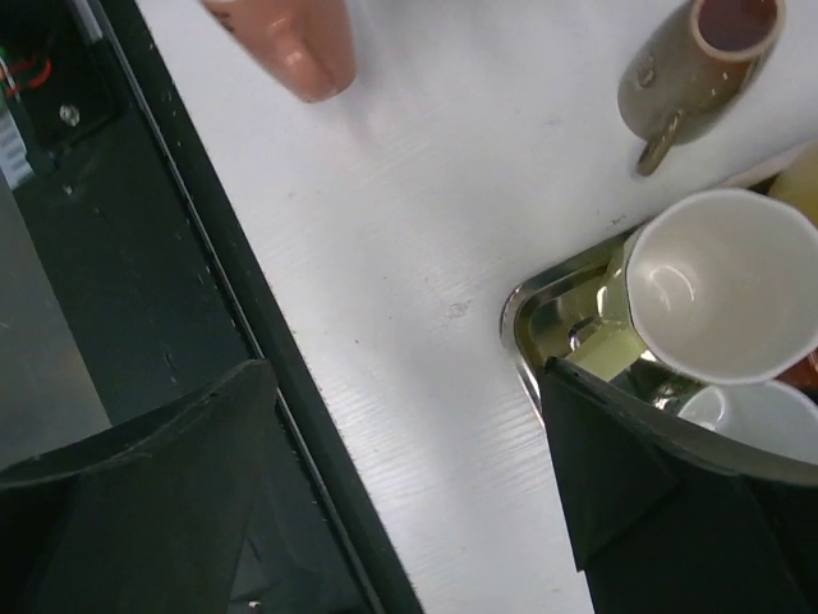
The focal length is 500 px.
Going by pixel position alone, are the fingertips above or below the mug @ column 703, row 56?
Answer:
Below
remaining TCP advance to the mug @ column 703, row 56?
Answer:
About 16.6 cm
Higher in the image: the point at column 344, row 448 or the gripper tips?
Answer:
The gripper tips
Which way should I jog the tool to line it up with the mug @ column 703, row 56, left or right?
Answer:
Right
